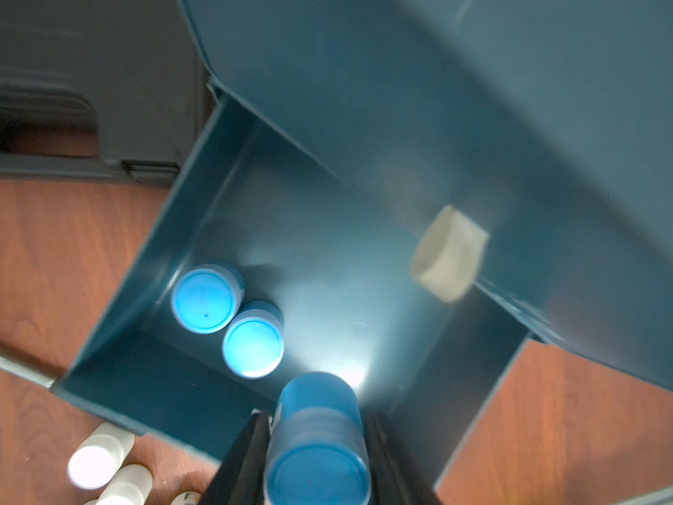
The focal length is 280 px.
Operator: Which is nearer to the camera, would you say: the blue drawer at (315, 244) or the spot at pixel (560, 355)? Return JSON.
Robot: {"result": "blue drawer at (315, 244)"}
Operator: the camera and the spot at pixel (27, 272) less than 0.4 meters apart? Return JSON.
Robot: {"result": true}
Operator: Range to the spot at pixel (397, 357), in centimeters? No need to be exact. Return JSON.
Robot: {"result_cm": 21}
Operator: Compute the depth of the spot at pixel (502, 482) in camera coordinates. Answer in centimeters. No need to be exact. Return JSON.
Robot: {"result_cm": 33}
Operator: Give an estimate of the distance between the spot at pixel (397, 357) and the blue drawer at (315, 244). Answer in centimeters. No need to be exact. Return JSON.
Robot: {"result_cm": 10}
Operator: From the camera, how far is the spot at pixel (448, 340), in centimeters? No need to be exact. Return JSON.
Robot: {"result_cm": 21}
